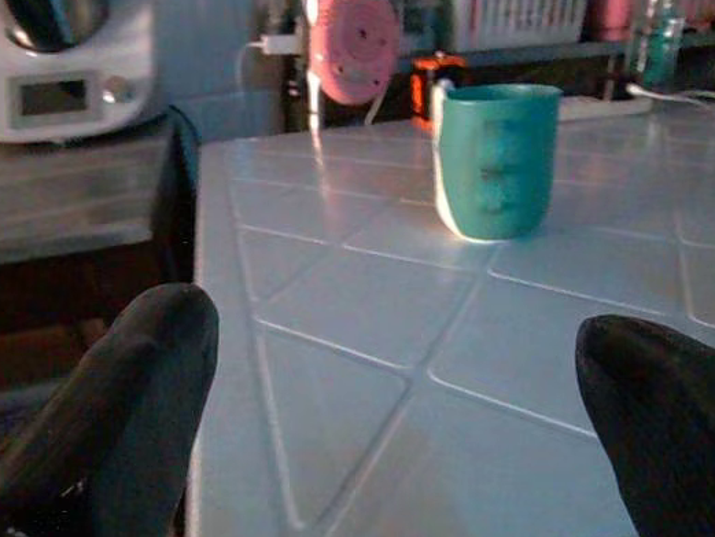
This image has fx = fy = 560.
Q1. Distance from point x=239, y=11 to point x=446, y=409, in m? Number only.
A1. 1.007

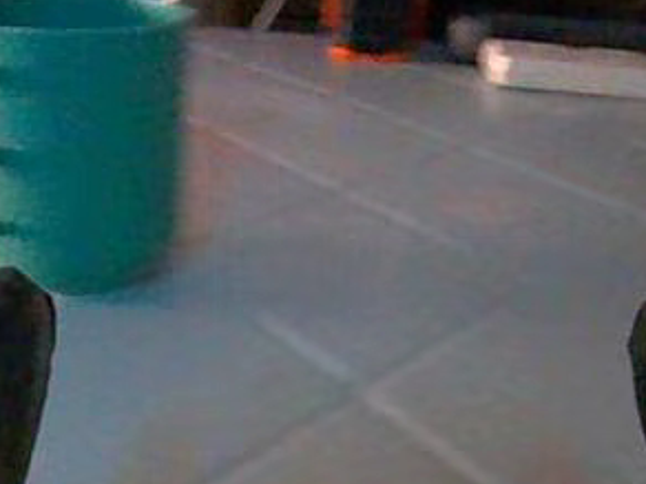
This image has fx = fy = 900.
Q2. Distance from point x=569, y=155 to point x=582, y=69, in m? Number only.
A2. 0.143

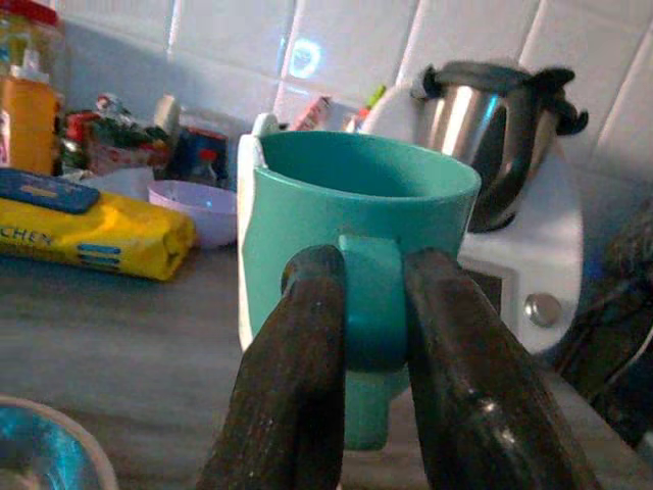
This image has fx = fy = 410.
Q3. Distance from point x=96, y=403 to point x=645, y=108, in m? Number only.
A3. 0.892

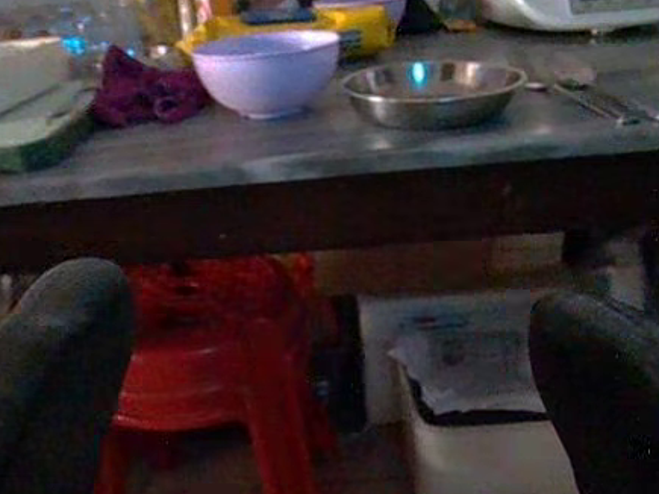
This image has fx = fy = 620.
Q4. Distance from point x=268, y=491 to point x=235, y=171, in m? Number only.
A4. 0.486

